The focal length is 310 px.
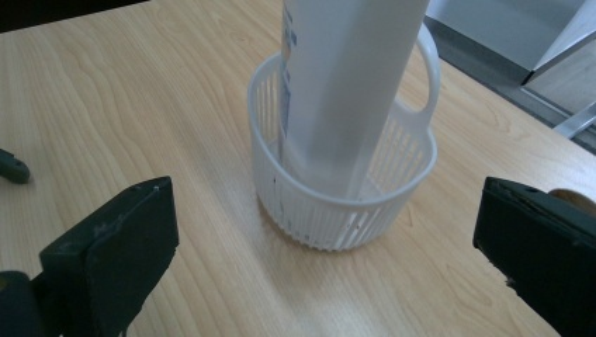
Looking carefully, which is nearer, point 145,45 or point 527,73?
point 145,45

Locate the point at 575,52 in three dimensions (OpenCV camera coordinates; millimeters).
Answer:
(1359, -565, 1486)

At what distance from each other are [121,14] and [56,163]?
269 millimetres

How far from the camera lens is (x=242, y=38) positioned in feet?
1.326

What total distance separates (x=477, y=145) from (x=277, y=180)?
232 millimetres

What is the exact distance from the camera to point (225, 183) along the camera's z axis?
0.264m

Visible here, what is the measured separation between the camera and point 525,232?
0.072 m

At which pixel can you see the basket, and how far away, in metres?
[331,211], 0.169 metres

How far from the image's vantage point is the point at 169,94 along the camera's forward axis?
0.331m

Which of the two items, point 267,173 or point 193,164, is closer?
point 267,173

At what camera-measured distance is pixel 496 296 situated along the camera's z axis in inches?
8.52

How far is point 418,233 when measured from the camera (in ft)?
0.798

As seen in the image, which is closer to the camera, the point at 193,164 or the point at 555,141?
the point at 193,164

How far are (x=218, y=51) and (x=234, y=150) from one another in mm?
168

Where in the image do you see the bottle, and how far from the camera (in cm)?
[347, 84], 12.7 cm

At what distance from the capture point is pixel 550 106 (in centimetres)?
124.3

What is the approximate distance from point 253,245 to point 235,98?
17.0cm

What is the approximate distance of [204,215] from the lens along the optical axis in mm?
245

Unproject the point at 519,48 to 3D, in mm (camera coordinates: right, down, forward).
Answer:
(936, -506, 1278)
